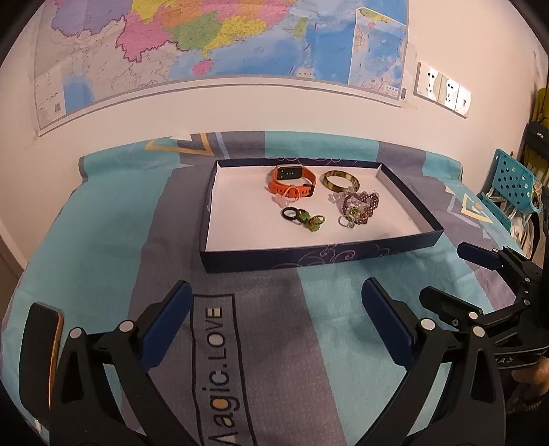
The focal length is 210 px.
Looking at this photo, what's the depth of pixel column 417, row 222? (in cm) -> Roughly 26.7 centimeters.
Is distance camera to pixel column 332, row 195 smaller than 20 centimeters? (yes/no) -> No.
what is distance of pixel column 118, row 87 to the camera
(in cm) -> Roughly 26.2 centimeters.
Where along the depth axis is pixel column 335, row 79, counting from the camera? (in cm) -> Roughly 32.9 centimeters.
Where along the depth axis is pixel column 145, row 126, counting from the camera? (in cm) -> Roughly 33.3 centimeters.
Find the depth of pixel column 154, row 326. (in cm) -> Roughly 6.5 centimeters.
